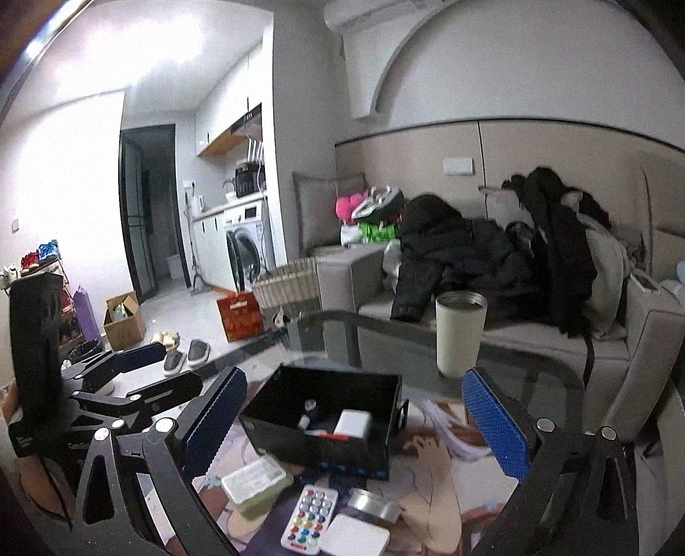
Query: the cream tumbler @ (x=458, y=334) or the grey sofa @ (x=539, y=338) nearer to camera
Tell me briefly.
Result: The cream tumbler is nearer the lens.
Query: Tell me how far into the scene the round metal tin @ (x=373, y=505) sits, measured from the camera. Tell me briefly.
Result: Somewhere near 17.6 centimeters.
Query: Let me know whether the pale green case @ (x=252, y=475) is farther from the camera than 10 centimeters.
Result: yep
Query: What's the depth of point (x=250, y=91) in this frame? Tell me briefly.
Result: Estimated at 156.2 centimeters.
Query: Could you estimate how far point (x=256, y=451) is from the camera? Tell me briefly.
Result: 28.3 centimeters.
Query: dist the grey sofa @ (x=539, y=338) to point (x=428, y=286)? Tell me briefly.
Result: Around 41.0 centimeters.
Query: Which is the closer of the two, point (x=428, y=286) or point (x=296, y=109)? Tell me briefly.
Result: Point (x=428, y=286) is closer to the camera.
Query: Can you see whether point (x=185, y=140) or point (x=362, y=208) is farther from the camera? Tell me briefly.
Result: Point (x=185, y=140) is the farther one.
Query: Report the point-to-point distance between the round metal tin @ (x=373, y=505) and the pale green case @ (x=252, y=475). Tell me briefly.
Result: Looks like 14.8 centimeters.
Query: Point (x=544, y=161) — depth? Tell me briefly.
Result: Roughly 92.7 centimeters from the viewpoint.
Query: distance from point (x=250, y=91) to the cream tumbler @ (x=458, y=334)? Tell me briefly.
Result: Best guess: 237.0 centimeters.
